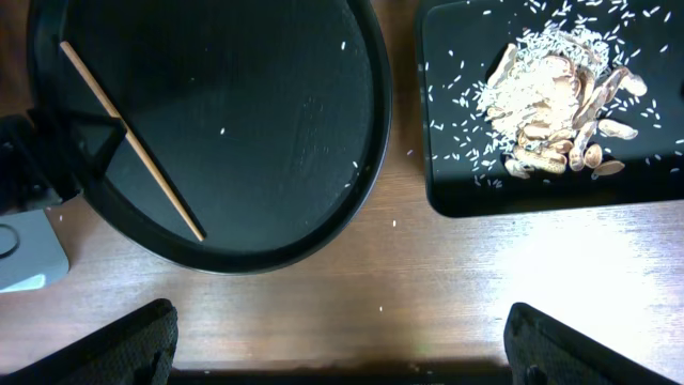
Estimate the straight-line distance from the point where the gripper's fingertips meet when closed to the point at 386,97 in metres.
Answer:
0.249

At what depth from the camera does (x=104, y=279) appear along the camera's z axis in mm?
448

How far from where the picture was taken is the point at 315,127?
0.338 meters

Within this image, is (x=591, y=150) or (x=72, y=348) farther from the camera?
(x=591, y=150)

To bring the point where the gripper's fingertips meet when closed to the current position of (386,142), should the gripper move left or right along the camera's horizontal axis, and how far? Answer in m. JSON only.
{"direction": "right", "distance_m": 0.043}

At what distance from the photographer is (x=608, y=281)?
1.139ft

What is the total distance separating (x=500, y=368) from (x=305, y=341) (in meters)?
0.232

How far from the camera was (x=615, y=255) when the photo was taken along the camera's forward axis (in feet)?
1.108

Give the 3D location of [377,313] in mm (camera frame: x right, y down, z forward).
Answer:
(45, 141, 401)

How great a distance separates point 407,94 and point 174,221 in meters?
0.293

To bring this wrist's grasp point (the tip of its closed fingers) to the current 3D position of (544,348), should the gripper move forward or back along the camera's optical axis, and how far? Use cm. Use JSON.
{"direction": "back", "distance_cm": 1.8}

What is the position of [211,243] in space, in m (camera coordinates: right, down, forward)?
(-0.148, 0.059, 0.401)

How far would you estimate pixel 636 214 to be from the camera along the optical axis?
1.059 ft

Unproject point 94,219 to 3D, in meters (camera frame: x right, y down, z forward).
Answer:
(-0.298, 0.034, 0.420)

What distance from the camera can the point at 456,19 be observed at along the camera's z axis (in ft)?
0.957

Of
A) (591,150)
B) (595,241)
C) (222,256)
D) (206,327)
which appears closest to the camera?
(591,150)

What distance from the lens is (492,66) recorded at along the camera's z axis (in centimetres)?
29.8

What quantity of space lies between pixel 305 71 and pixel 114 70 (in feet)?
0.656

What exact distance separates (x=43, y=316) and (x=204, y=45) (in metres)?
0.456

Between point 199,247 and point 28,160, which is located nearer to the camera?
point 28,160

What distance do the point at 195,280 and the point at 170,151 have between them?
0.163m

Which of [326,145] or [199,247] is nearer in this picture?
[326,145]

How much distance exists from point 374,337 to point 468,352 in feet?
0.357

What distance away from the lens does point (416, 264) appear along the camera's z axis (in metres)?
0.373

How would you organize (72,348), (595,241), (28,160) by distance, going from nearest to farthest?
(72,348)
(28,160)
(595,241)

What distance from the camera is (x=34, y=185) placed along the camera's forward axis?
0.245 metres

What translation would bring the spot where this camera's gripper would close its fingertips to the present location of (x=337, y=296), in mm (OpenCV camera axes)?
(-2, 86, 307)
